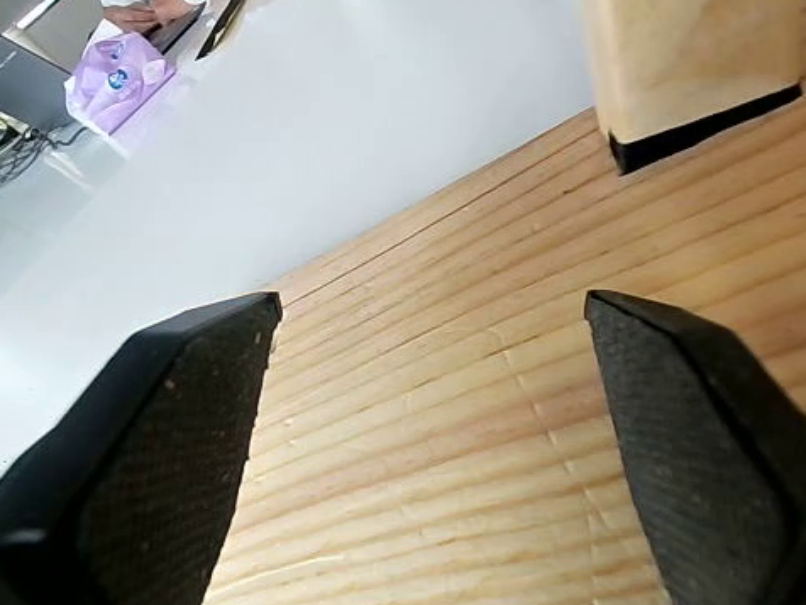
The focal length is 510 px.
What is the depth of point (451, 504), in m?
0.116
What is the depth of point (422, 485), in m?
0.122
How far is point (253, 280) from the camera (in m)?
0.222
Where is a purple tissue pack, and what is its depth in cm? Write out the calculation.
Position in the image: (121, 72)
Endpoints: (74, 116), (148, 42)
Apparent size = √((148 - 74)² + (116 - 42)²) = 105 px
Physical size ≈ 12.3 cm
Depth = focal length · physical size / apparent size = 510 · 12.3 / 105 = 59.7 cm
